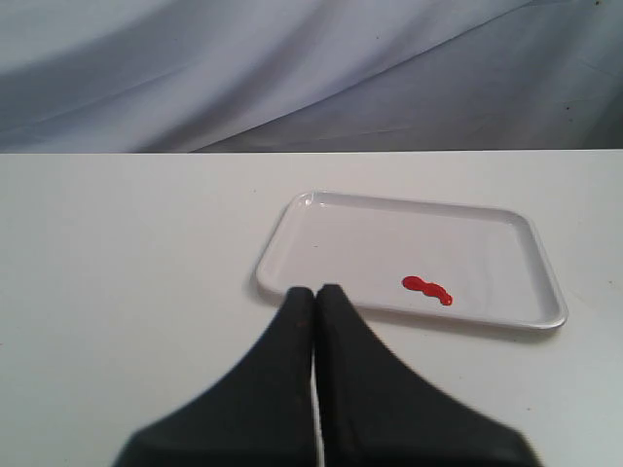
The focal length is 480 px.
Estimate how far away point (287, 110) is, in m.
1.114
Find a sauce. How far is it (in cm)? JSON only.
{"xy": [427, 289], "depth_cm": 43.0}
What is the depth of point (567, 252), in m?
0.479
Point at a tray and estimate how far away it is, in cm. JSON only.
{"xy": [342, 233], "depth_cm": 51.1}
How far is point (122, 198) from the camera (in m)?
0.590
